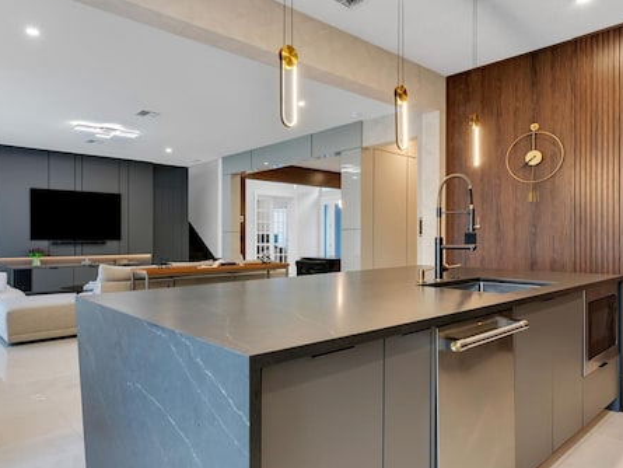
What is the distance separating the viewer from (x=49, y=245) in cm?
851

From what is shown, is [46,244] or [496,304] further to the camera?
[46,244]

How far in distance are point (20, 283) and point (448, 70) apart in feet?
24.4

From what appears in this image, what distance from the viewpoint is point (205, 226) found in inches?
400

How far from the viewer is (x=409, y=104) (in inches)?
191

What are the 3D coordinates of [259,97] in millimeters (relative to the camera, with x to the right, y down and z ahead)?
(-669, -1702, 5582)

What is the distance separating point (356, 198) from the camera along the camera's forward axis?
6.69m

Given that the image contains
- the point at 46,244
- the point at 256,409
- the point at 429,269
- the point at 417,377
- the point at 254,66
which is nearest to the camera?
the point at 256,409

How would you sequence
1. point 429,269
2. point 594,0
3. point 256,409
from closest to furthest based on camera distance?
point 256,409
point 429,269
point 594,0

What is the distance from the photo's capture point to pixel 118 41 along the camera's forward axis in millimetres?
3866

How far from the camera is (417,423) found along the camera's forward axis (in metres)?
1.34

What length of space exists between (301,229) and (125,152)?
590cm

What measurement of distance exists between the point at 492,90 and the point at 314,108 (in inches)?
86.2

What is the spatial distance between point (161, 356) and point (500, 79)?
4717 mm

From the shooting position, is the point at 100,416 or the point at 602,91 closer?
the point at 100,416

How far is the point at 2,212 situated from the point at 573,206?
8980mm

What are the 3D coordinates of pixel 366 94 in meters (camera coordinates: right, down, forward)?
(0.52, -1.38, 4.58)

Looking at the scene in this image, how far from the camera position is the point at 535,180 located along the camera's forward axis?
453cm

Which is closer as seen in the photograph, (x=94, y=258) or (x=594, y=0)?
(x=594, y=0)

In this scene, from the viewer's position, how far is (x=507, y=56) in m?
4.70

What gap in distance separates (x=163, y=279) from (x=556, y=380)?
12.0 ft

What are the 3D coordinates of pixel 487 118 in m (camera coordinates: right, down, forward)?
(1.79, -1.18, 4.87)

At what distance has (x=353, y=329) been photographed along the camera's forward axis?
1.15 m
